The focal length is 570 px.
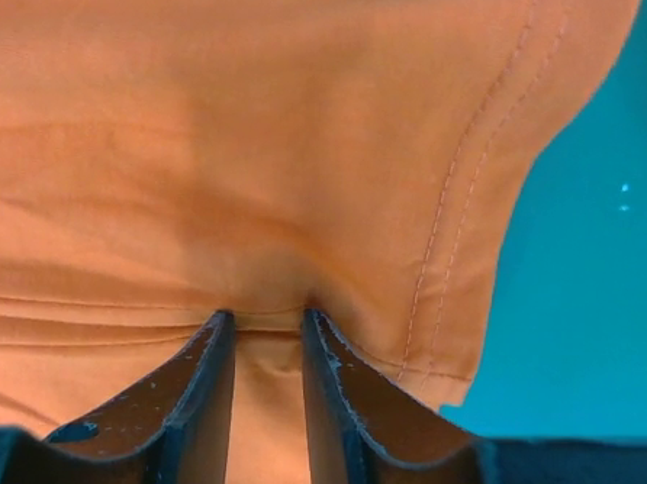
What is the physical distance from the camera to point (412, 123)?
0.442 ft

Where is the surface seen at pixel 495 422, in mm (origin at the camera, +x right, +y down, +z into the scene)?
(51, 54, 173)

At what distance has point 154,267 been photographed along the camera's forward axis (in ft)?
0.464

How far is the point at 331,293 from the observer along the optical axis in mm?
150

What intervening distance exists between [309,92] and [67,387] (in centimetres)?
10.5

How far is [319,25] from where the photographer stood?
0.124 meters

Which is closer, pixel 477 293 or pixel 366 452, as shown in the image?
pixel 366 452

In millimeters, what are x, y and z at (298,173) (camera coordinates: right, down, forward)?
(-6, -17, 138)

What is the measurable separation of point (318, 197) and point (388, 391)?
0.197 feet

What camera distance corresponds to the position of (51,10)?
119 mm

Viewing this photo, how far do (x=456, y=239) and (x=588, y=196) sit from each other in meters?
0.035

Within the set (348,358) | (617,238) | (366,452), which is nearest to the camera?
(366,452)

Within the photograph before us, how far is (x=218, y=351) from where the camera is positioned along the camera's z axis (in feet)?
0.369

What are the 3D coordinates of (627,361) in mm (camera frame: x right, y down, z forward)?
(86, 34, 167)

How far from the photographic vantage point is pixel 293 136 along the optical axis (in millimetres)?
135

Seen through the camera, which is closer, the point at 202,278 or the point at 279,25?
the point at 279,25

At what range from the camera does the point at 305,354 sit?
0.473ft

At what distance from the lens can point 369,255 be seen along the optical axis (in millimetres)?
146

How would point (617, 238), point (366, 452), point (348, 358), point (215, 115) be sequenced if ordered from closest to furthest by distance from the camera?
point (366, 452)
point (348, 358)
point (215, 115)
point (617, 238)

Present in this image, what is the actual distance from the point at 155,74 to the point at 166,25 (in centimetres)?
1.1

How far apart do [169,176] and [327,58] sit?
0.153 ft

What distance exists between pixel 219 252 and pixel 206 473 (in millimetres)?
60

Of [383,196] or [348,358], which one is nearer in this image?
[348,358]
